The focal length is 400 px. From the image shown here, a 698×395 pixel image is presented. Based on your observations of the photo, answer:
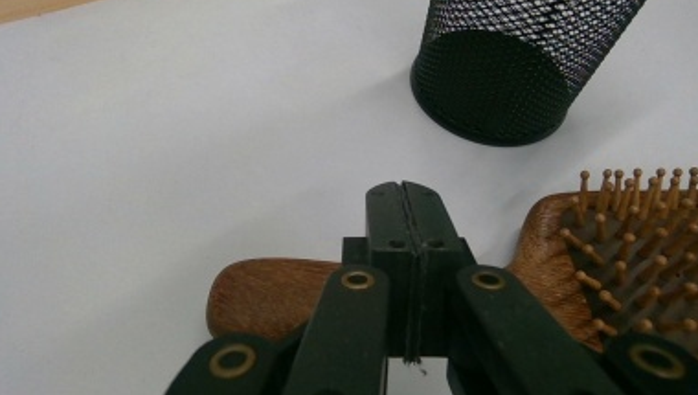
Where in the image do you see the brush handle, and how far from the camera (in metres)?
(263,291), 0.131 metres

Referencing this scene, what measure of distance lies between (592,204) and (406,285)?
0.114 m

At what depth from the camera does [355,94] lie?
204 mm

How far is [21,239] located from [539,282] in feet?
0.628

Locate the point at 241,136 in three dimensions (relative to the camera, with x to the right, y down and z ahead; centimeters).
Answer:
(-5.0, -2.8, 18.6)

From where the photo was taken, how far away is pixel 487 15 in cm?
14.4

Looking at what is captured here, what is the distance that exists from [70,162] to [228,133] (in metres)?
0.067

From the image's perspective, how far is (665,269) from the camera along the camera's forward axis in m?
0.134

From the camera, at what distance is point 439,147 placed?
18.7 cm

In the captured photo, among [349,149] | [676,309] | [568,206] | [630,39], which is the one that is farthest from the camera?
[630,39]

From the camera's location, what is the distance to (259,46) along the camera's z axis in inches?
8.70

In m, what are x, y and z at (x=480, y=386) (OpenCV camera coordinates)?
(0.022, 0.031, 0.065)

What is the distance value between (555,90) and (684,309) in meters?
0.093

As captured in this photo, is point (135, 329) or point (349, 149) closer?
point (135, 329)

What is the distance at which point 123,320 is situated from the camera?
140 millimetres

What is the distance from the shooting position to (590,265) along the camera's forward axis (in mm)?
136

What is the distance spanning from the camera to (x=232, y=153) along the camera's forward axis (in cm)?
18.0

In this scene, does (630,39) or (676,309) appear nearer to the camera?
(676,309)
